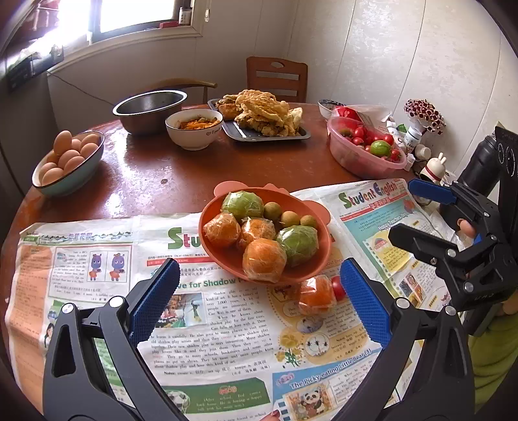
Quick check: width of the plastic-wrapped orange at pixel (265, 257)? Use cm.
3.9 centimeters

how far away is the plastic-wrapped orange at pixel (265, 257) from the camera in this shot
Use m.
0.170 meters

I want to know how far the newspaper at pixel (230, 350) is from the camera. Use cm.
15.4 centimeters

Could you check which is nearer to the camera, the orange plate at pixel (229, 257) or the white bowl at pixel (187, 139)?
The orange plate

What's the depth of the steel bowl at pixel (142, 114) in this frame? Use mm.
328 millimeters

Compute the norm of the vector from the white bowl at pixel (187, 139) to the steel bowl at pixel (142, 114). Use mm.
130 millimeters

